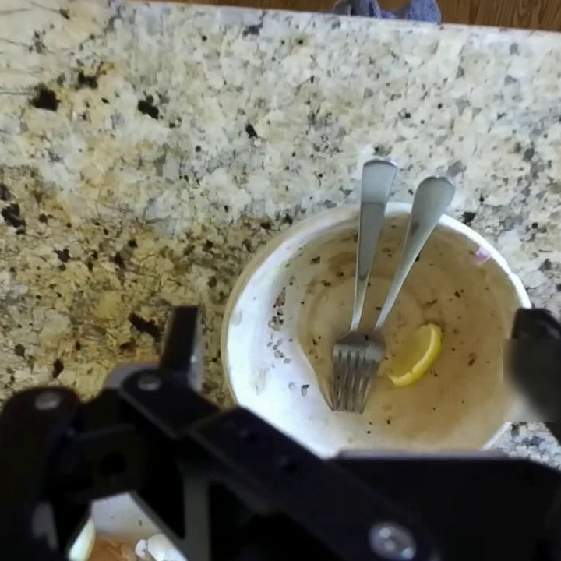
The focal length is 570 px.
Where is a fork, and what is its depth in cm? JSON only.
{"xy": [357, 355], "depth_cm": 43.8}
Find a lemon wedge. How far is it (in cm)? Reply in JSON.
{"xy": [425, 344], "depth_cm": 42.7}
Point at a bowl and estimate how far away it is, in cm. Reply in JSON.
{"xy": [450, 411], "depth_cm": 42.8}
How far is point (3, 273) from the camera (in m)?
0.471
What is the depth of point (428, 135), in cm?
40.1
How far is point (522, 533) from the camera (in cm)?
8.0
